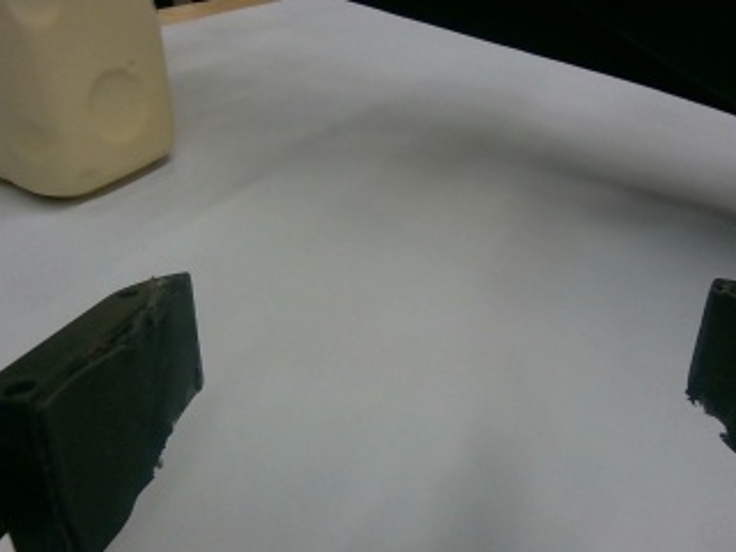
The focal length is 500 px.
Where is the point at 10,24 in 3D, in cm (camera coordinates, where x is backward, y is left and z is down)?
(-18.8, 13.0, -9.2)

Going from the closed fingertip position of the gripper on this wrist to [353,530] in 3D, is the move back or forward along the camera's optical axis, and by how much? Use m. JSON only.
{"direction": "forward", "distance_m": 0.031}

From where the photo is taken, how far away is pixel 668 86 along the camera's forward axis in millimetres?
506

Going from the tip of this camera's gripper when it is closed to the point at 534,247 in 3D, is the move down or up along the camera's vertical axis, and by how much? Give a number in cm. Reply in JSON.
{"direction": "up", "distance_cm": 2.2}

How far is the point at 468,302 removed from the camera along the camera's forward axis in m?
0.221

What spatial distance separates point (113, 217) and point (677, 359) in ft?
0.863

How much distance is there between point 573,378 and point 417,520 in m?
0.089

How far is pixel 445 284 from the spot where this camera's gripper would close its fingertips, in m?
0.119

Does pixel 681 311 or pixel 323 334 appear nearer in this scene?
pixel 323 334

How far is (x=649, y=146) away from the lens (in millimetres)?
384

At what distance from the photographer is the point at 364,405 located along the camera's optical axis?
175 millimetres

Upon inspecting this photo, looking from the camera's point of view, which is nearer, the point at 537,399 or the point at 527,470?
the point at 527,470

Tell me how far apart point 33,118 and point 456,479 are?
217mm

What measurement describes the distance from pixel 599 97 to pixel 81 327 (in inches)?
19.55

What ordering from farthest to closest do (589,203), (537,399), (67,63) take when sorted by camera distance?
(589,203), (67,63), (537,399)

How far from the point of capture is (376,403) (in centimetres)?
17.6

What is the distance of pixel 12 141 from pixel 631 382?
278 mm

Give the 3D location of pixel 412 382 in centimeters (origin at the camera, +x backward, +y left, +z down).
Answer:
(-18.4, -1.7, 4.0)

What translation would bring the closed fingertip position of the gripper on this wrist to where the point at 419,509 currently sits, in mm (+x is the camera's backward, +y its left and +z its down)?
(-37, 1, 64)

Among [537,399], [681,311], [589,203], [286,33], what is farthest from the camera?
[286,33]

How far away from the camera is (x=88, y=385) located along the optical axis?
63 mm

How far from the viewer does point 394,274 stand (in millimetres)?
230

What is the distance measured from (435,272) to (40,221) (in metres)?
0.181

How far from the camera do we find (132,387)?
0.239 feet

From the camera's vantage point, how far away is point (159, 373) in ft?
0.265

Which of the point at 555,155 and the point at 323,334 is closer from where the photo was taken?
the point at 323,334

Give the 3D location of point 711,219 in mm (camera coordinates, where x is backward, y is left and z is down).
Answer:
(-306, -221, -36)
